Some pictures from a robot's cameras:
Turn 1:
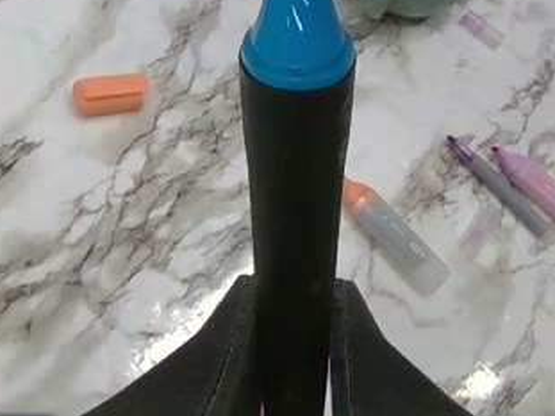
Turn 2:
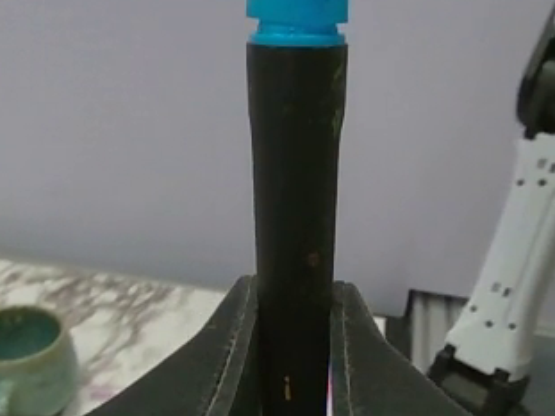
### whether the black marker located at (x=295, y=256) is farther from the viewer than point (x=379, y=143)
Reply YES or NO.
NO.

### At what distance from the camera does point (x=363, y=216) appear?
88.2 cm.

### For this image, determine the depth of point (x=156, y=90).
86.2 cm.

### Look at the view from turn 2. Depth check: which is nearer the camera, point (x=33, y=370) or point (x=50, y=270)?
Point (x=33, y=370).

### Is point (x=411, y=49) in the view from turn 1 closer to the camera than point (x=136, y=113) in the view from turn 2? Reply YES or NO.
YES.

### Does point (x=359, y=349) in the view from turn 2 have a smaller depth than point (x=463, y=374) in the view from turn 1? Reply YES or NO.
YES.

